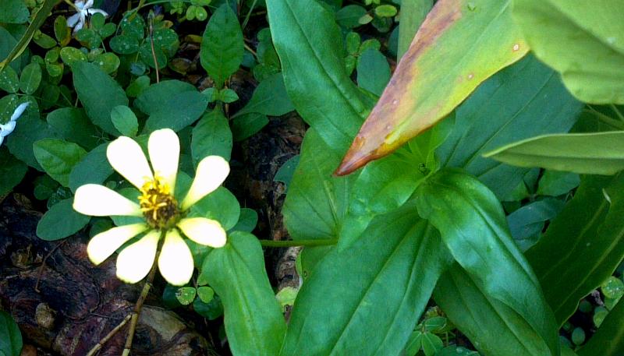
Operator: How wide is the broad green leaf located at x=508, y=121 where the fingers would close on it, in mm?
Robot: ~28 mm
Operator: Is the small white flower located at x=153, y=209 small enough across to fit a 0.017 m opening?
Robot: no
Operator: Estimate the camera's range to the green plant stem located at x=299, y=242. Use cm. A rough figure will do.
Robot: ~28 cm
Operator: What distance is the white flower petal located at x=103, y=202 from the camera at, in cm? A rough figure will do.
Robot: ~26 cm
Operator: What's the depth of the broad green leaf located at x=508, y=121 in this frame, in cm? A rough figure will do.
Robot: ~29 cm
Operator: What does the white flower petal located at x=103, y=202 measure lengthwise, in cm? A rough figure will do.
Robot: ~2 cm
